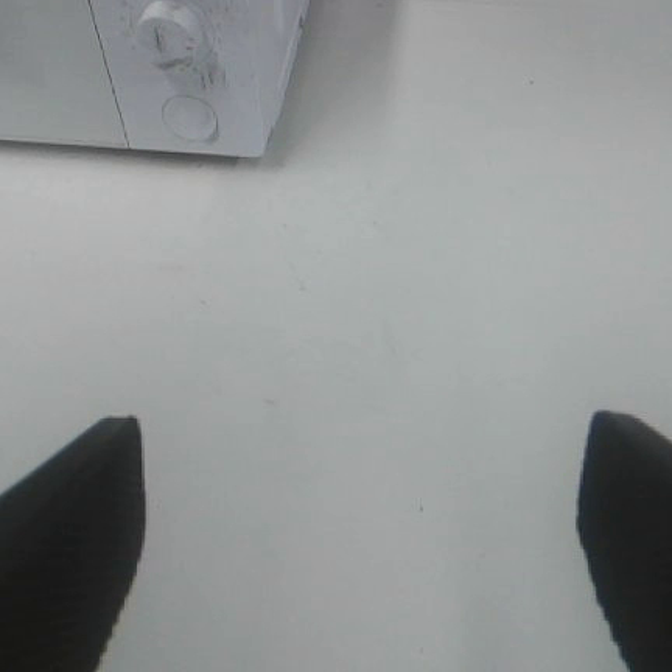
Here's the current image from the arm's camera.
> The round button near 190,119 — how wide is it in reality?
The physical width of the round button near 190,119 comes out to 3.5 cm.
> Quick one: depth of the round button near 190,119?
The estimated depth of the round button near 190,119 from the camera is 50.4 cm.
